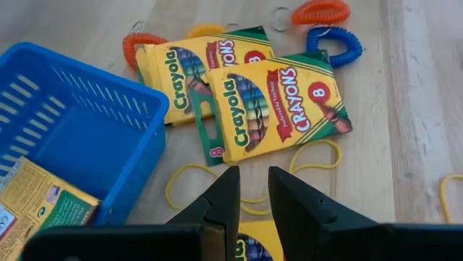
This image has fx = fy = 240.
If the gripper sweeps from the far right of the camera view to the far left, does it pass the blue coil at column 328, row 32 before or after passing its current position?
before

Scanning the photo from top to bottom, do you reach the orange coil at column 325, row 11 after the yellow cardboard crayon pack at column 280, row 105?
no

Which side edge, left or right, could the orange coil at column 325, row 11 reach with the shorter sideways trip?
right

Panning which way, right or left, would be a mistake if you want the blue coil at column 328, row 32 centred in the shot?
left

